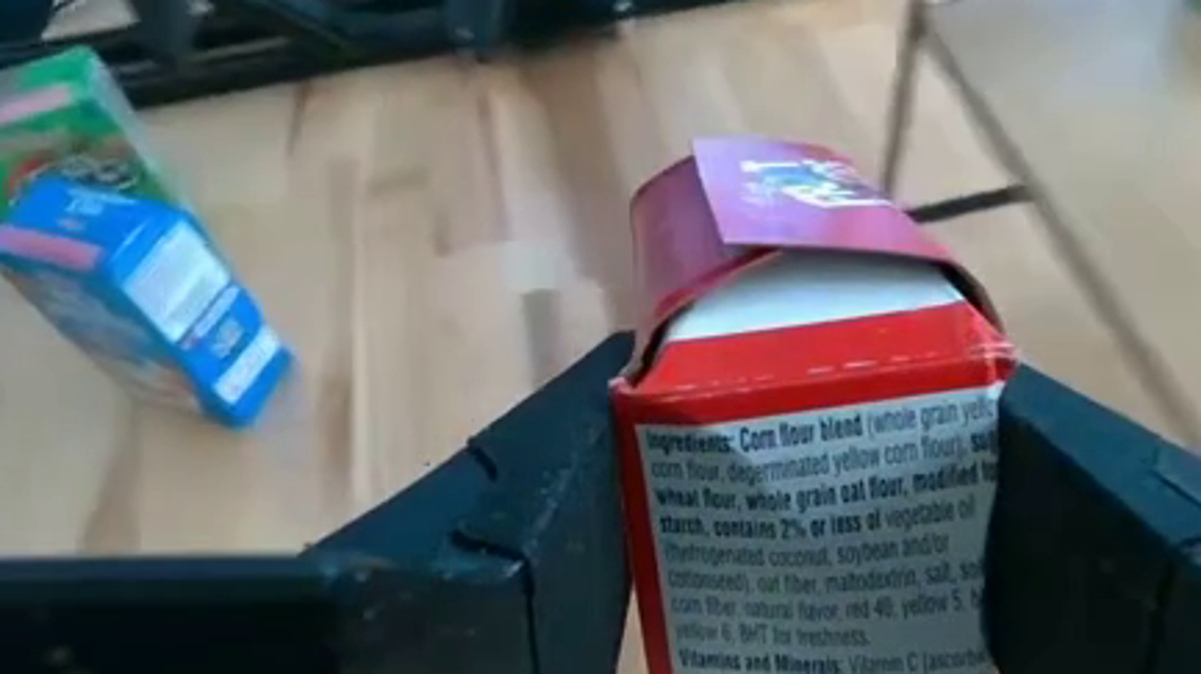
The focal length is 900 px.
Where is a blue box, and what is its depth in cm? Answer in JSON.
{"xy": [101, 253], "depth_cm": 35.0}
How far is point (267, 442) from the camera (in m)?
0.432
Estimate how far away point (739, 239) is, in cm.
9.1
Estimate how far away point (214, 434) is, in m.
0.436
